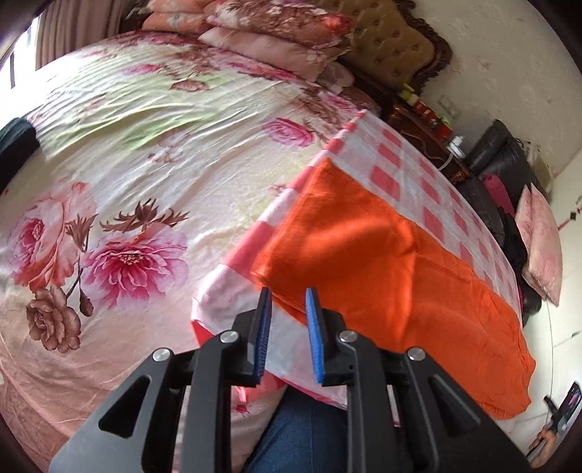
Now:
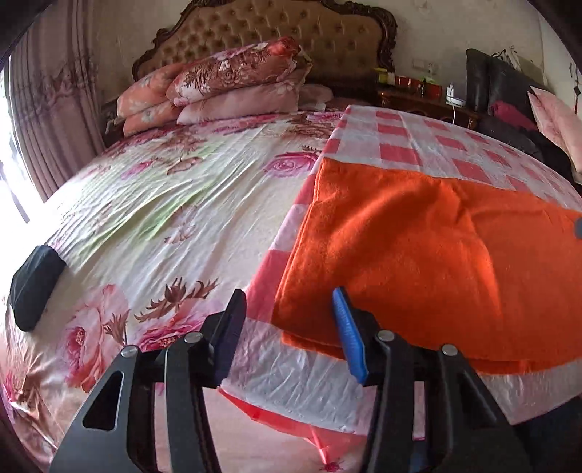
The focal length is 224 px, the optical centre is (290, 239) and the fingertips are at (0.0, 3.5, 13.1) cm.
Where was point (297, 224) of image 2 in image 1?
[289, 207]
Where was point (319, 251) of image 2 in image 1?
[301, 236]
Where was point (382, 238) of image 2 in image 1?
[347, 248]
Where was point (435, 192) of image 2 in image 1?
[395, 226]
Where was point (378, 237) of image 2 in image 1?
[344, 246]
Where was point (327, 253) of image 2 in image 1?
[305, 240]
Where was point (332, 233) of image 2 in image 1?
[314, 225]
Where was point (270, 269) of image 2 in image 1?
[259, 237]
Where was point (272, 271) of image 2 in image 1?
[260, 239]
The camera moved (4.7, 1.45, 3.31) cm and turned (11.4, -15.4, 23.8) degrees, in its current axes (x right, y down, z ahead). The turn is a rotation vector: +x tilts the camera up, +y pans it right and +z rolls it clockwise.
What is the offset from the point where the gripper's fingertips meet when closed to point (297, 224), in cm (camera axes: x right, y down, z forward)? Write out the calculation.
Same point in image 1: (289, 207)
Lens distortion: small
With the camera's turn undone = (289, 207) rotated by (-11.4, 15.4, -23.8) degrees = (345, 241)
Disparity in x = 345 − 297 = 48 px
Pixels from centre = 345 − 290 = 55 px
Depth = (focal length × move right − pixels from centre × move ahead) ÷ disparity = (224 × 4.7 − 55 × 3.31) ÷ 48 = (1052.8 − 182.05) ÷ 48 = 870.75 ÷ 48 = 18.1 cm
Right of the camera = (x − centre x) × depth ÷ focal length = (297 − 290) × 18.1 ÷ 224 = 0.6 cm
Down from the camera = (y − centre y) × depth ÷ focal length = (224 − 239) × 18.1 ÷ 224 = -1.2 cm
From the fingertips = (right, down, depth) − fingertips = (0.6, -1.2, 18.1) − (0.0, 3.5, 13.1) = (0.6, -4.7, 5.0) cm
Would the fingertips close on that exact spot? no
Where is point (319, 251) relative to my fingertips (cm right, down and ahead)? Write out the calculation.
Same point in image 1: (301, 236)
Lens distortion: small
With the camera's turn undone = (301, 236) rotated by (-11.4, 15.4, -23.8) degrees = (370, 263)
Disparity in x = 370 − 319 = 51 px
Pixels from centre = 370 − 290 = 80 px
Depth = (focal length × move right − pixels from centre × move ahead) ÷ disparity = (224 × 4.7 − 80 × 3.31) ÷ 51 = (1052.8 − 264.8) ÷ 51 = 788 ÷ 51 = 15.5 cm
Right of the camera = (x − centre x) × depth ÷ focal length = (319 − 290) × 15.5 ÷ 224 = 2.0 cm
Down from the camera = (y − centre y) × depth ÷ focal length = (251 − 239) × 15.5 ÷ 224 = 0.8 cm
From the fingertips = (right, down, depth) − fingertips = (2.0, 0.8, 15.5) − (0.0, 3.5, 13.1) = (2.0, -2.7, 2.4) cm
Would the fingertips close on that exact spot? no
